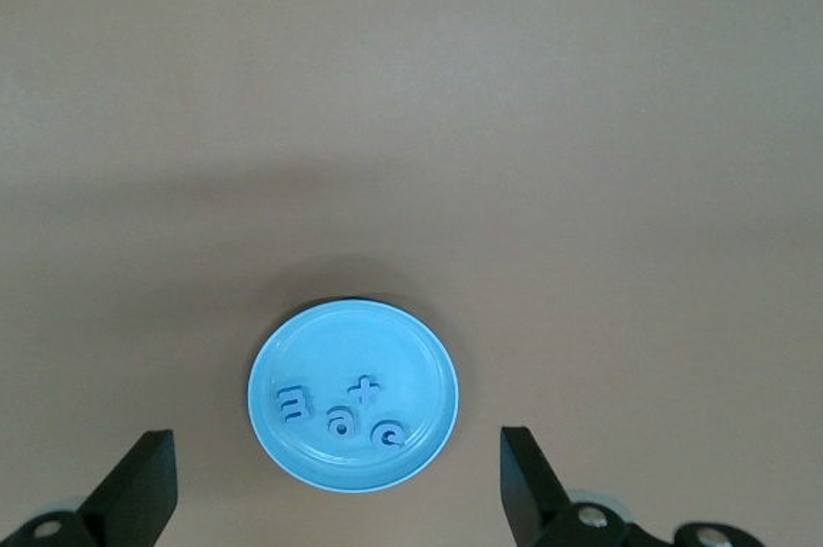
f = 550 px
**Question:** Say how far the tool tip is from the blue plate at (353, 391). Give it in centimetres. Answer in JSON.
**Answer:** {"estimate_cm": 37.6}

